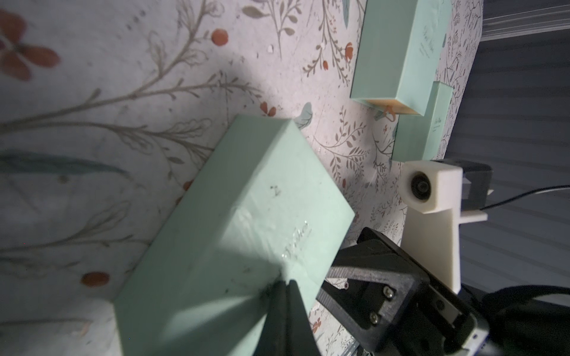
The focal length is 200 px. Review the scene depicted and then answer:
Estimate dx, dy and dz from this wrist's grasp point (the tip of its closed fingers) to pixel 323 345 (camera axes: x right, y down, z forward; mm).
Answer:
(50, 150, 161)

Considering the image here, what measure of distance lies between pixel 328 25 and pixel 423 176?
113 millimetres

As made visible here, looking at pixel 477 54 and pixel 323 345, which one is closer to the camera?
pixel 323 345

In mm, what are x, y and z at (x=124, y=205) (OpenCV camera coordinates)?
(-57, 9, 71)

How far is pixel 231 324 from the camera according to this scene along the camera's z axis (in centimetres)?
7.4

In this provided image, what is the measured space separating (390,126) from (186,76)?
0.761 ft

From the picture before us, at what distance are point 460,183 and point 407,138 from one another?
141 mm

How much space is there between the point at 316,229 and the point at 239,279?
0.043 m

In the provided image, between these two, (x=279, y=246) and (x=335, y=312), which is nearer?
(x=279, y=246)

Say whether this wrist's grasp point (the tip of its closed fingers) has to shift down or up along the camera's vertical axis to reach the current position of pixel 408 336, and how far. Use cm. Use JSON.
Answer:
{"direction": "down", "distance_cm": 4.9}

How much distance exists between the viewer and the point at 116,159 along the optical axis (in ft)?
0.219

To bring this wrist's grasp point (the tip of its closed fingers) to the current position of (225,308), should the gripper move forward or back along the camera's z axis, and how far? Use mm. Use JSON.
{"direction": "back", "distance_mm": 24}

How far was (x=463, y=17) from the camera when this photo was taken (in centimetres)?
36.8

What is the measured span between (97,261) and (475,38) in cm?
78.0

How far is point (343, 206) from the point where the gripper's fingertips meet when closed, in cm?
5.1

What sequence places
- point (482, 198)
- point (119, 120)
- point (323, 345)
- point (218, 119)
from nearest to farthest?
point (119, 120)
point (218, 119)
point (482, 198)
point (323, 345)

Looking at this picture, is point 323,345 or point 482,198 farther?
point 323,345

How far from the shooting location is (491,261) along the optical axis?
0.561m

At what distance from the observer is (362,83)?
6.01 inches

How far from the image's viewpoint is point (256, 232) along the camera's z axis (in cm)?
7.4

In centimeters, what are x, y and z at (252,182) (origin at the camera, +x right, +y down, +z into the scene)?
(-1.1, 0.1, 7.0)

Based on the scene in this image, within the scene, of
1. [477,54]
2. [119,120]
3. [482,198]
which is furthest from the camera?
[477,54]

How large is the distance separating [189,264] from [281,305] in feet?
0.123

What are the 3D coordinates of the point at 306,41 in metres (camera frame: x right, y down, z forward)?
(0.013, -0.073, 0.114)

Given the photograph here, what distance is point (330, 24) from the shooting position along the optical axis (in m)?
0.125

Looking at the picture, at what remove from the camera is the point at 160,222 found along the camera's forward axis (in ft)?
0.266

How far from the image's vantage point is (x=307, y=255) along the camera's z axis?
9.8 cm
